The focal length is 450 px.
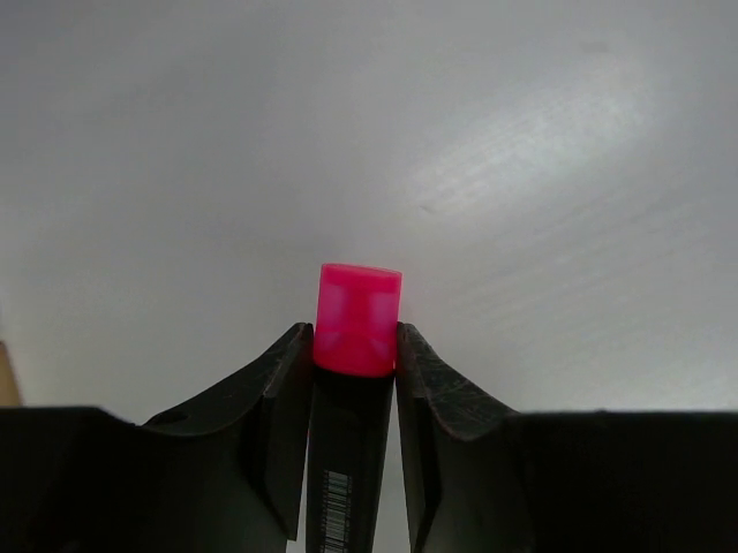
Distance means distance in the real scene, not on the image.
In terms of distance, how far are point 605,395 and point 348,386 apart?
0.108 metres

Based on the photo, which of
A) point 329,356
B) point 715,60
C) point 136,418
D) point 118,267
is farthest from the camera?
point 118,267

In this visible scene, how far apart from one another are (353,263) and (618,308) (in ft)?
0.345

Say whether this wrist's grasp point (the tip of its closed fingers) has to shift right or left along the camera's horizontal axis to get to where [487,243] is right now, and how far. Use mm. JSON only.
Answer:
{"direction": "right", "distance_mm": 51}

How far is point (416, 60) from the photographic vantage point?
182 millimetres

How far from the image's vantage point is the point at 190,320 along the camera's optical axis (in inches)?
7.85

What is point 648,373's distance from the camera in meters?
0.171

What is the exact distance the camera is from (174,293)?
7.88 inches

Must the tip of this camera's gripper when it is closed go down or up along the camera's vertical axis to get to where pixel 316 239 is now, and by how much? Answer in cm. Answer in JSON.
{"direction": "up", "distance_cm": 3.5}

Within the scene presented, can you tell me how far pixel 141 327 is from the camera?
0.203 m

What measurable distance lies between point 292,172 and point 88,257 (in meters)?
0.105

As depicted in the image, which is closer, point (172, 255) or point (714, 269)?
point (714, 269)

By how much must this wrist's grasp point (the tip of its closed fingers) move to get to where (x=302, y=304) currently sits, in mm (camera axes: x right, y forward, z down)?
(-24, 42, -7)

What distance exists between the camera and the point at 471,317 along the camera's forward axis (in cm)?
18.1

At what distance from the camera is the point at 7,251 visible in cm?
21.3

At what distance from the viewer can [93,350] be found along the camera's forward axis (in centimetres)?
20.7

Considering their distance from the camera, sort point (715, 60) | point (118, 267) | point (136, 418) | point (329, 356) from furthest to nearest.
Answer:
point (118, 267) > point (715, 60) > point (329, 356) > point (136, 418)

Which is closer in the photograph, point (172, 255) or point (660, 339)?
point (660, 339)

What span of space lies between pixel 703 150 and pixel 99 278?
25.7 centimetres

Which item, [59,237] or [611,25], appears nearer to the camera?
[611,25]

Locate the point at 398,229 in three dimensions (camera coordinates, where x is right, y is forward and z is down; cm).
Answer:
(1.1, 18.5, -2.2)

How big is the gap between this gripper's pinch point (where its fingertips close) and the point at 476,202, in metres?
0.074

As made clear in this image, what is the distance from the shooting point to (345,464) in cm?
12.8

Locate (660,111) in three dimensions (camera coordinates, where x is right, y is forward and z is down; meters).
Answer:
(0.109, 0.169, -0.065)

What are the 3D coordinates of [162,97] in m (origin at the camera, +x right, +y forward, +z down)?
(-0.094, 0.200, -0.083)

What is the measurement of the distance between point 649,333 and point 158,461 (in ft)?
0.604
